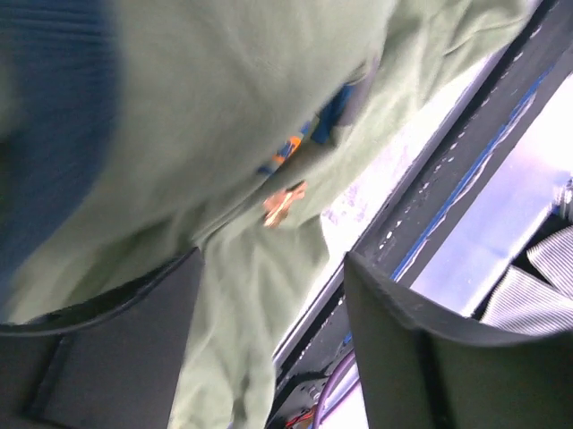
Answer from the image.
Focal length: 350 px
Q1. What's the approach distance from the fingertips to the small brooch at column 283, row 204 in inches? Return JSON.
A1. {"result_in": 1.5}

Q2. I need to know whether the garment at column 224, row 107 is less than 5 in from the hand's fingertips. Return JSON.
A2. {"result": true}

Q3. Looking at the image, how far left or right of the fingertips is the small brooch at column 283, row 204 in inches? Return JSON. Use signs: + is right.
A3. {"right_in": 0.2}

